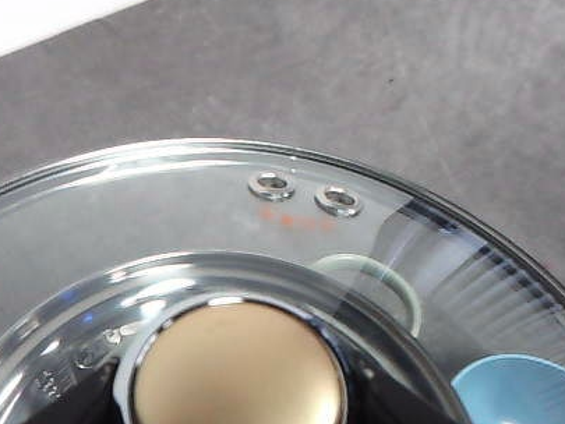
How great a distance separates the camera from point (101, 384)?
110 mm

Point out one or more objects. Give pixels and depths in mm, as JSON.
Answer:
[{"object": "knob", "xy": [237, 398], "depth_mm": 104}]

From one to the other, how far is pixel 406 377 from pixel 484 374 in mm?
259

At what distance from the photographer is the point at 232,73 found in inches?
26.59

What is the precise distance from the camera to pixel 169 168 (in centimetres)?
20.5

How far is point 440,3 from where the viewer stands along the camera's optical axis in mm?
791

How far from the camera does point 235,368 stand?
0.11 m

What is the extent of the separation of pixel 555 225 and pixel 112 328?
47.3 centimetres

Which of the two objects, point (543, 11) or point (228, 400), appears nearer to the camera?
point (228, 400)

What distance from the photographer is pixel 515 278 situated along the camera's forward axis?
0.20 meters

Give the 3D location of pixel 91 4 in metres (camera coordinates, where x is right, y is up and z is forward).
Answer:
(-0.215, 0.233, 0.717)

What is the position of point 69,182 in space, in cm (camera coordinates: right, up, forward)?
(-6.7, 1.0, 19.6)

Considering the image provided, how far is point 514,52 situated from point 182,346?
0.70 meters

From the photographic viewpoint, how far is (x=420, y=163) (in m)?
0.60

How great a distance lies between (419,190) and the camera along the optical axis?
209mm

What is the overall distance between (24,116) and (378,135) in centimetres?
34.3

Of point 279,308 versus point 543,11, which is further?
point 543,11

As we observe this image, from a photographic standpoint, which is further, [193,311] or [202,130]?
[202,130]
